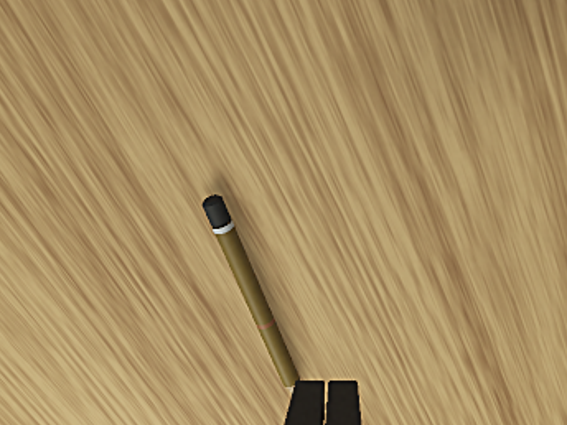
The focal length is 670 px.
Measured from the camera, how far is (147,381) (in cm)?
28.4

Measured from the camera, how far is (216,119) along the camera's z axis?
0.221 meters

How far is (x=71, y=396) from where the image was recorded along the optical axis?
29.6 centimetres

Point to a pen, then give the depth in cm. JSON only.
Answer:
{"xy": [249, 289], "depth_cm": 24.3}

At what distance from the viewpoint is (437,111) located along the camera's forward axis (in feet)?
0.680

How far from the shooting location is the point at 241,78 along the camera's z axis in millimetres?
213

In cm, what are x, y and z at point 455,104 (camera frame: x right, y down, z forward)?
(5.3, -3.3, 20.5)

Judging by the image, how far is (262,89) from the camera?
0.213 m

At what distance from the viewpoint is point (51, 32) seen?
0.216 meters

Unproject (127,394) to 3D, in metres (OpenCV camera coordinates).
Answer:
(-0.067, 0.079, 0.290)

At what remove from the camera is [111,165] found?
23.5cm
